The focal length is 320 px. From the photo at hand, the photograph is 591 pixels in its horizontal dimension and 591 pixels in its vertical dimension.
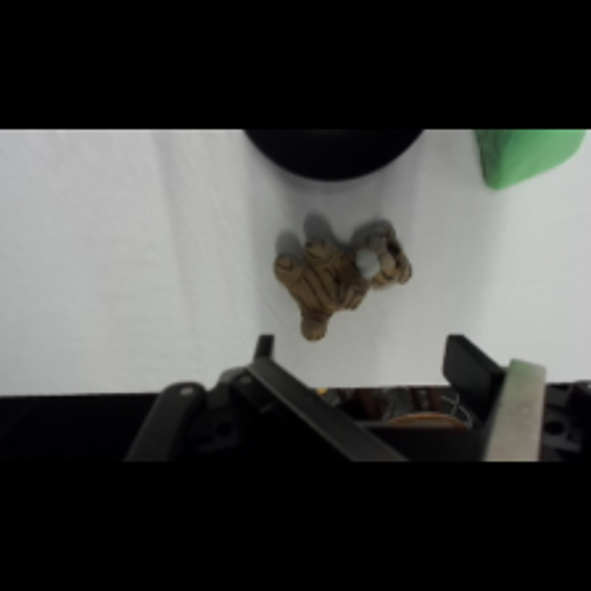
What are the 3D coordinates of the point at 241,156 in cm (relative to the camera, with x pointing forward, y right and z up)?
(32.9, -5.7, 14.7)

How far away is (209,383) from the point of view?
0.442 meters

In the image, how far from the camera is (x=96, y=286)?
0.388 metres

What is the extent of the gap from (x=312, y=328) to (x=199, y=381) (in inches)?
7.75

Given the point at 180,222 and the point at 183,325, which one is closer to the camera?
the point at 180,222

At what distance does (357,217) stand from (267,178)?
0.105 meters

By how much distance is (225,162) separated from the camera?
0.331 meters

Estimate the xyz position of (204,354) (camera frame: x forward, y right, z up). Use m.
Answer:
(0.423, -0.122, -0.074)

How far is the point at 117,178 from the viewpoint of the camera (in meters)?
0.339

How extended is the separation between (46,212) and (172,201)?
14.4 centimetres

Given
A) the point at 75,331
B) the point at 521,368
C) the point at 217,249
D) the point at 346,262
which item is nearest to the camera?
the point at 521,368

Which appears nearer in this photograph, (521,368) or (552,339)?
(521,368)

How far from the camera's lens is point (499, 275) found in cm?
37.2

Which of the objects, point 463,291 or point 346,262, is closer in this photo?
point 346,262

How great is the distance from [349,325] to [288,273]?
128 mm

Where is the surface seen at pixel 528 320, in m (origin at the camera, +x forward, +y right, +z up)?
(0.395, 0.288, -0.026)

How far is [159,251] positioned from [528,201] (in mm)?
410

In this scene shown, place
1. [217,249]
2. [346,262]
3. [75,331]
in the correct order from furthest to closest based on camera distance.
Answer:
[75,331]
[217,249]
[346,262]

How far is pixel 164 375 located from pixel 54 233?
0.217 metres

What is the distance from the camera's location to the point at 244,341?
41.4 cm

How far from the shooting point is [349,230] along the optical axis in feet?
1.165

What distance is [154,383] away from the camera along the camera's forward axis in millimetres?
443

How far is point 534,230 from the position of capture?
352 mm
